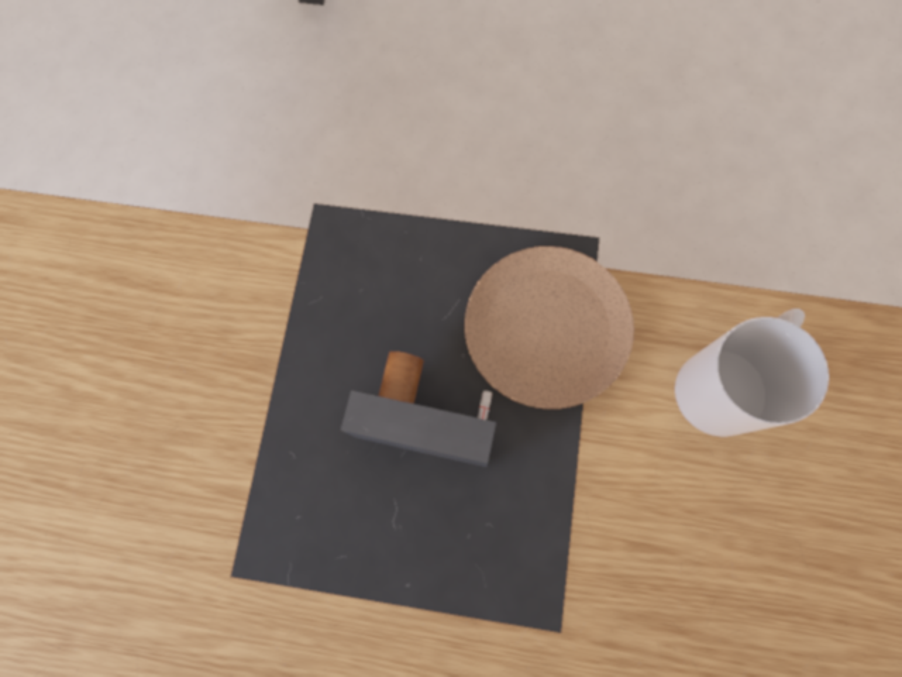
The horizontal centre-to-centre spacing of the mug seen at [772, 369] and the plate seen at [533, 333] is 0.179 m.
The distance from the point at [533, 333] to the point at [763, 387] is 0.228 m.
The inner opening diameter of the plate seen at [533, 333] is 0.165 m.
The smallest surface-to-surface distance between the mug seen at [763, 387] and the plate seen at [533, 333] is 0.053 m.
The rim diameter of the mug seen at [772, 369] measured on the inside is 0.086 m.
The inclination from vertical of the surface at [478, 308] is 58°.
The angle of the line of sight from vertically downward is 15°.
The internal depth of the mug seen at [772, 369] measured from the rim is 0.106 m.
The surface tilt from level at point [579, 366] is 0°.
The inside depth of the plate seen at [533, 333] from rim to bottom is 0.013 m.
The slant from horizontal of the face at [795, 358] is 89°.
